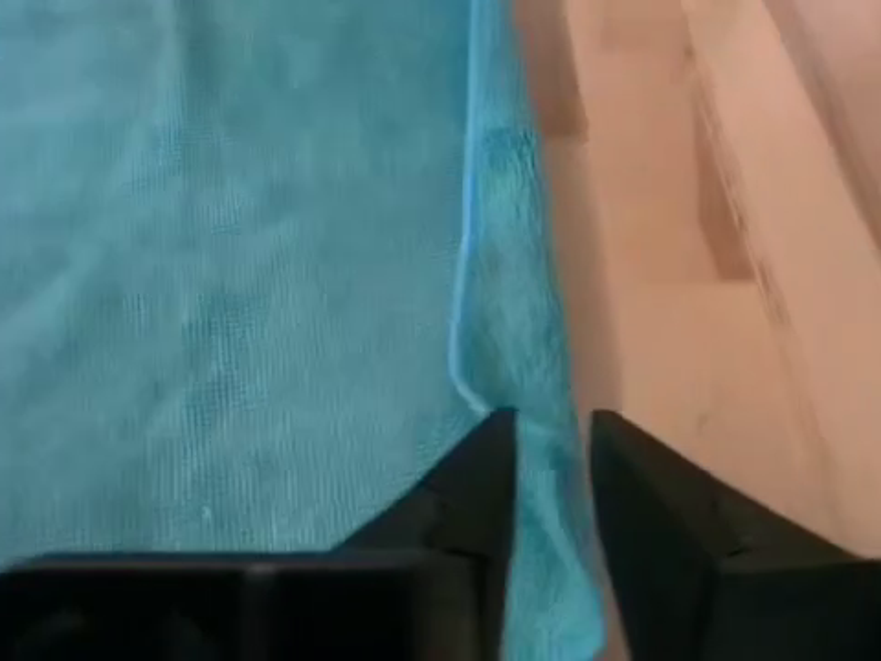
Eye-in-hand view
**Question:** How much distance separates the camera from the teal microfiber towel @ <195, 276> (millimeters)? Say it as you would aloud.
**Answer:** One hundred seventy-seven millimetres

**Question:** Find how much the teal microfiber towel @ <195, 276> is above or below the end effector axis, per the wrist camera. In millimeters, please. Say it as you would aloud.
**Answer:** Up by twelve millimetres

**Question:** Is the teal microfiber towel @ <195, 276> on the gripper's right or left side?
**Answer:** Left

